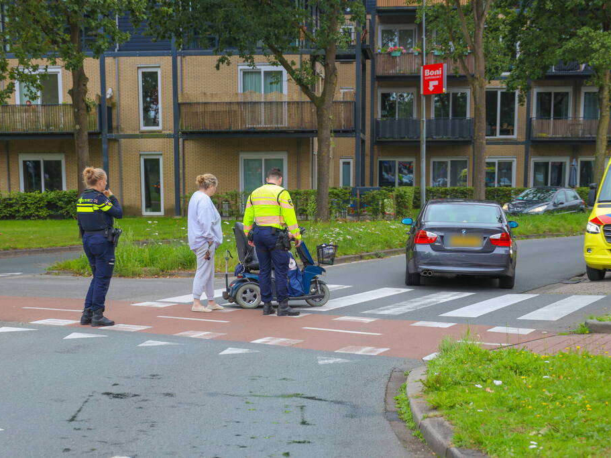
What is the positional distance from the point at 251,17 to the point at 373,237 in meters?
8.34

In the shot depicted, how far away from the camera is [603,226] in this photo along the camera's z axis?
39.1 feet

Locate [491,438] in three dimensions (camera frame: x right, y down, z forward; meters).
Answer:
(1.11, 1.25, 4.19)

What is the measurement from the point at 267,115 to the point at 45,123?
9251 millimetres

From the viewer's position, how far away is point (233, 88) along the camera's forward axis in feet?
95.3

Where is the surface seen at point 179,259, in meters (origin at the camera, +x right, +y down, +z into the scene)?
(-2.57, 0.63, 14.35)

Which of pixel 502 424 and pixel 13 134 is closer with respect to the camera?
pixel 502 424

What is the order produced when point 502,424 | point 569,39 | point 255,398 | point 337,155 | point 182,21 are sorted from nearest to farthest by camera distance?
1. point 502,424
2. point 255,398
3. point 182,21
4. point 569,39
5. point 337,155

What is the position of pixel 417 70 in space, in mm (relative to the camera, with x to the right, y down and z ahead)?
(5452, -7705, 34177)

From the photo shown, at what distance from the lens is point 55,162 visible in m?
30.6

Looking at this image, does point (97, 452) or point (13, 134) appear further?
point (13, 134)

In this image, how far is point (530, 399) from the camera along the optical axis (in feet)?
15.9

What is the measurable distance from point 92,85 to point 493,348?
26124 millimetres

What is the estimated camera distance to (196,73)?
2902cm

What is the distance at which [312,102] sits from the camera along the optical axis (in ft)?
83.1

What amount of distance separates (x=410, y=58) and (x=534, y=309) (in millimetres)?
26470

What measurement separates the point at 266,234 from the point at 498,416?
490cm

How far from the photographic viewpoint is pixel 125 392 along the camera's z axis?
5.76 metres

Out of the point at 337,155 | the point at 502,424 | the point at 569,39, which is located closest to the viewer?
the point at 502,424

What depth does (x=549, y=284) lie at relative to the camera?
1259 centimetres

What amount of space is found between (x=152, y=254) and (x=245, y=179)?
15.3 metres

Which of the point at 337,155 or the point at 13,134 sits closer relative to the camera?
the point at 13,134

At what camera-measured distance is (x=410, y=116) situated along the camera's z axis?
36.0 m
